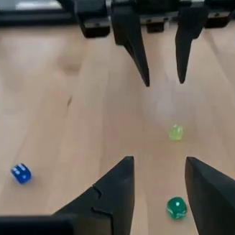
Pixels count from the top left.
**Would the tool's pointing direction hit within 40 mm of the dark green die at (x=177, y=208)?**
Nope

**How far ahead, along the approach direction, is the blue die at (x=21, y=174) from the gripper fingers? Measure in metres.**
Still 0.103 m.

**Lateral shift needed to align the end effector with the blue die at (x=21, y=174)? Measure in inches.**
Just about 5.0 in left.

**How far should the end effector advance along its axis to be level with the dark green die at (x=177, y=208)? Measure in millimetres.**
69 mm in the pointing direction.

